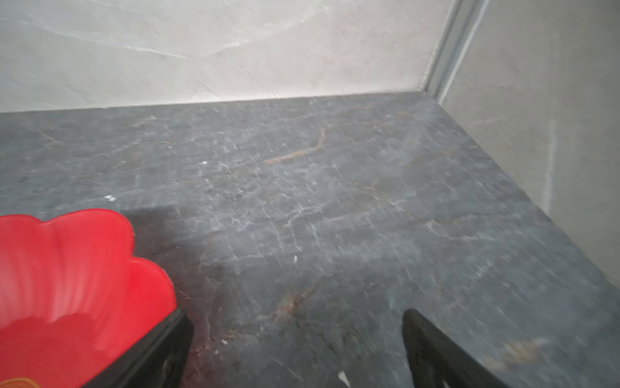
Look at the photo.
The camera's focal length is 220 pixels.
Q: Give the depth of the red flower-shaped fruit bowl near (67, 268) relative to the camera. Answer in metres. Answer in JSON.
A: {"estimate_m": 0.171}
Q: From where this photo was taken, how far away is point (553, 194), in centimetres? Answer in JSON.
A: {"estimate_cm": 25.8}
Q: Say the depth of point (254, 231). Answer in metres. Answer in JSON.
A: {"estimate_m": 0.219}
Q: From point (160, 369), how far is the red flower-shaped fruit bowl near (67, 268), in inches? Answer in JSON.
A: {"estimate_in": 6.5}
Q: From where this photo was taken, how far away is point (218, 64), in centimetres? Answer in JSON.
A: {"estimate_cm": 37.4}
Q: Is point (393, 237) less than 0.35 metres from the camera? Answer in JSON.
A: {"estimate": true}
